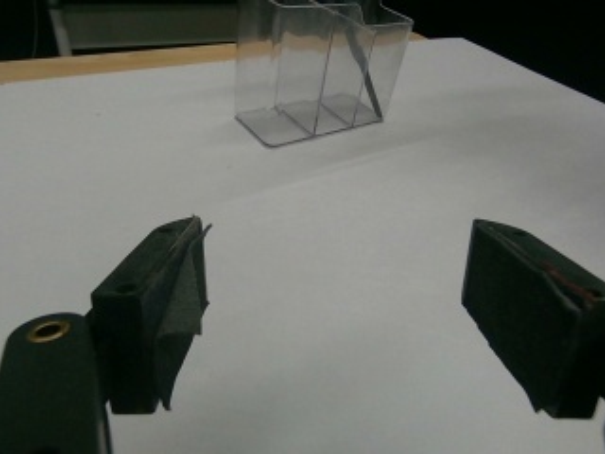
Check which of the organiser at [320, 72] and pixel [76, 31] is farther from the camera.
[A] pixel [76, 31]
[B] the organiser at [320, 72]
A
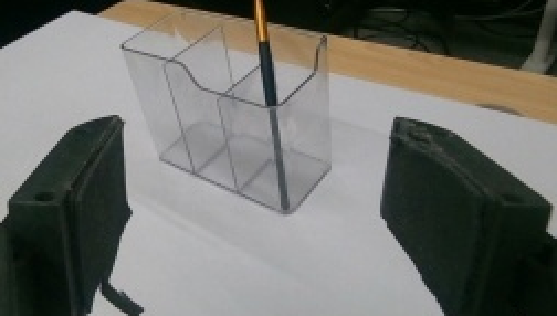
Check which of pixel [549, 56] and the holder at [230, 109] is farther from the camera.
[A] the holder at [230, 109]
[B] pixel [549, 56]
B
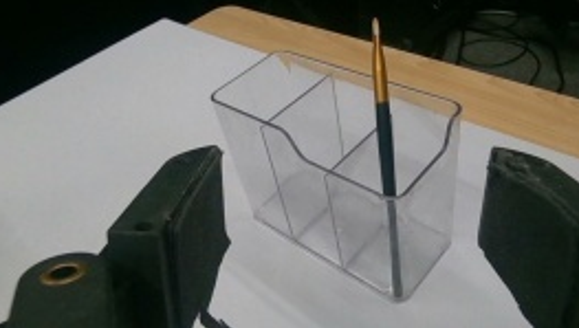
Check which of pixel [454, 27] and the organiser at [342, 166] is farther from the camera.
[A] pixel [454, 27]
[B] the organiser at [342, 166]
A
